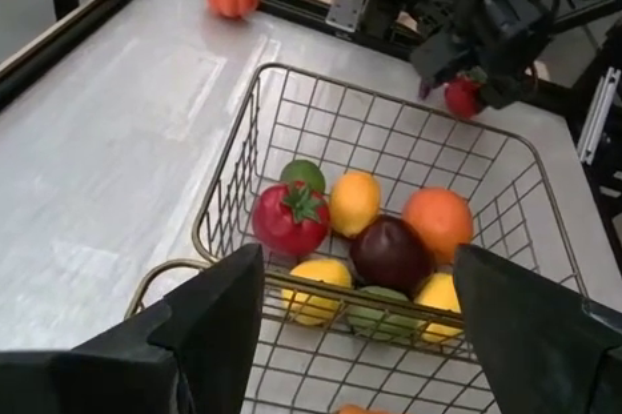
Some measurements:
**Question:** Tell me if the fingertips are on the left or right side of the red pepper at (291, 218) as seen in the image.
**Answer:** right

**Question:** As pictured, are the gripper fingers to the left or the right of the orange tomato at (438, 214)?
**Answer:** left

**Question:** Moving 500 mm along the pointing direction, do the gripper's fingertips overshoot the yellow lemon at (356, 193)?
**Answer:** yes

**Question:** Which 3D move takes the yellow lemon at (356, 193) to the red pepper at (291, 218), stated as camera left/right, up/down and forward/back distances? (Unit: millimeters)
**Answer:** left by 60 mm; down by 21 mm; back by 65 mm

